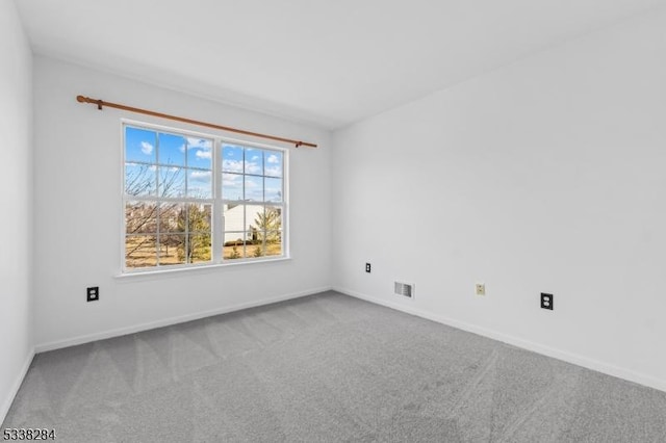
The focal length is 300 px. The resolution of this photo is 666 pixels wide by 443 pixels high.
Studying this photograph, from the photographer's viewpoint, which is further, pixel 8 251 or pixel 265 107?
pixel 265 107

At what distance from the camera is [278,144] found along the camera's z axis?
4113 mm

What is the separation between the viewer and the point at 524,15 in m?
2.11

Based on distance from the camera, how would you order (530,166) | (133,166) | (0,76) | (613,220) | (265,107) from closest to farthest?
1. (0,76)
2. (613,220)
3. (530,166)
4. (133,166)
5. (265,107)

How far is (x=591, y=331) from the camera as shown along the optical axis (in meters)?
2.30

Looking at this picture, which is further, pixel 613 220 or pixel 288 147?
pixel 288 147

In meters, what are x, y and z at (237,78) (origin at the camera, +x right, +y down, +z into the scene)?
(-0.95, -1.42, 3.02)

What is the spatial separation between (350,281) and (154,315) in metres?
2.48

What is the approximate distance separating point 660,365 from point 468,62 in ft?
8.75

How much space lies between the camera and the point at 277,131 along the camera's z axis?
4.09 metres

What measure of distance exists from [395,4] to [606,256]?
234cm

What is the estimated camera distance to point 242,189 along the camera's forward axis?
3.90 m

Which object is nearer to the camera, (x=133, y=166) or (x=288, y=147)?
(x=133, y=166)

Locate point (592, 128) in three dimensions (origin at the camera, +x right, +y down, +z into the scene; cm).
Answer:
(197, -71, 230)

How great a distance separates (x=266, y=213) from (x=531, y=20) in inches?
132

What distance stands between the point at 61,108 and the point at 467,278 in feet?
13.4

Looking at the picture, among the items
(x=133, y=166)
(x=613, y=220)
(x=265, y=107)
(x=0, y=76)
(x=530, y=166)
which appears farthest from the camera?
(x=265, y=107)

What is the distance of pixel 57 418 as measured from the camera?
170 cm

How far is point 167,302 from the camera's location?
322 centimetres

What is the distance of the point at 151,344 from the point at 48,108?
224 centimetres

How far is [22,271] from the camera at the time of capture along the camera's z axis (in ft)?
7.09

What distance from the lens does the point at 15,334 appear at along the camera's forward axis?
196 cm

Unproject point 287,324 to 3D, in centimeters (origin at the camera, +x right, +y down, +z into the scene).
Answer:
(-48, 110, 322)
